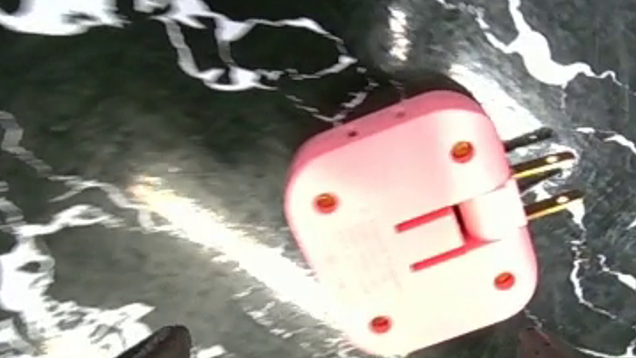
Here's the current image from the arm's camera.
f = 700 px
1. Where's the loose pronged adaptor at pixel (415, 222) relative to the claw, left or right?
right
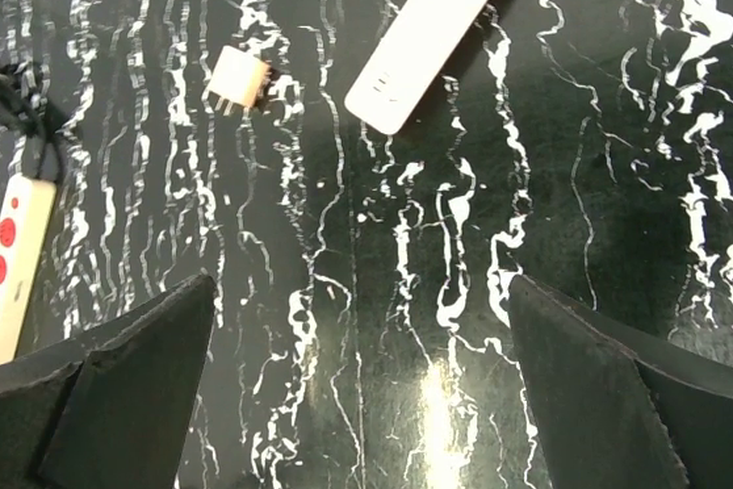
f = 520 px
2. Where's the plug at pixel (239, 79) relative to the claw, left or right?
left
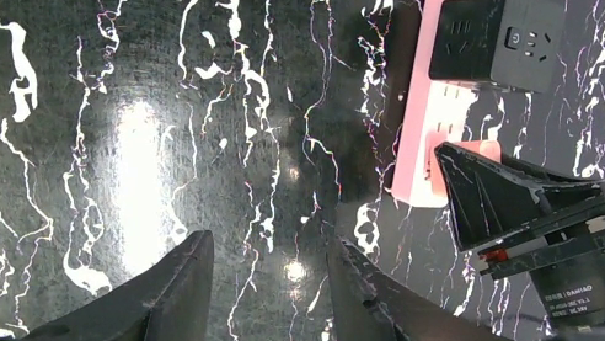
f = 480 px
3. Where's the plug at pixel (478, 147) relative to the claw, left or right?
right
